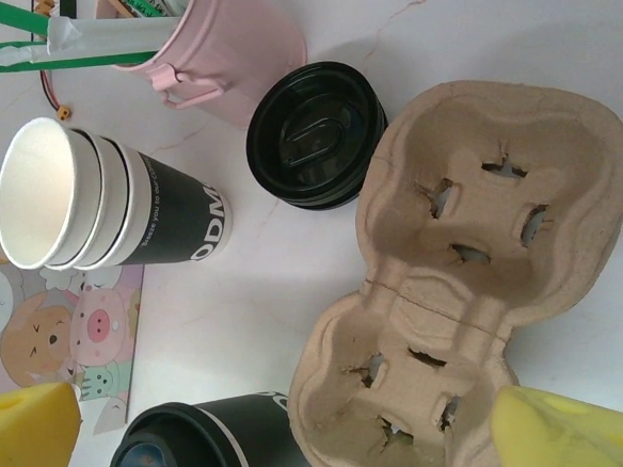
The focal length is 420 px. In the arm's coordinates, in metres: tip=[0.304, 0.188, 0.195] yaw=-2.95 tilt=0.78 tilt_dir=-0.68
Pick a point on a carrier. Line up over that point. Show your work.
Carrier: pixel (452, 289)
Where the gripper would land: (424, 350)
Error right in the picture ≈ 0.014 m
Error up in the picture ≈ 0.029 m
Picture right, in the arm's axes = (cos(yaw), sin(yaw)) = (cos(-2.95), sin(-2.95)) = (-0.982, -0.190)
Picture up, in the arm's axes = (-sin(yaw), cos(yaw)) = (0.190, -0.982)
Move = error right × picture right + error up × picture up = 0.014 × (-0.982, -0.190) + 0.029 × (0.190, -0.982) = (-0.008, -0.031) m
Target = tip + move = (0.304, 0.188) + (-0.008, -0.031) = (0.296, 0.157) m
Distance to move = √((-0.008)² + (-0.031)²) = 0.032 m
Lined up already (within 0.02 m)? 0.032 ≥ 0.02, so no
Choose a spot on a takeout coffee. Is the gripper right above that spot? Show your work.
Takeout coffee: pixel (208, 464)
Where the gripper would land: (424, 350)
Error right in the picture ≈ -0.087 m
Error up in the picture ≈ -0.052 m
Picture right, in the arm's axes = (cos(yaw), sin(yaw)) = (cos(-2.95), sin(-2.95)) = (-0.982, -0.190)
Picture up, in the arm's axes = (-sin(yaw), cos(yaw)) = (0.190, -0.982)
Move = error right × picture right + error up × picture up = -0.087 × (-0.982, -0.190) + (-0.052) × (0.190, -0.982) = (0.076, 0.068) m
Target = tip + move = (0.304, 0.188) + (0.076, 0.068) = (0.380, 0.256) m
Distance to move = √(0.076² + 0.068²) = 0.102 m
Lined up (within 0.02 m)? 0.102 ≥ 0.02, so no
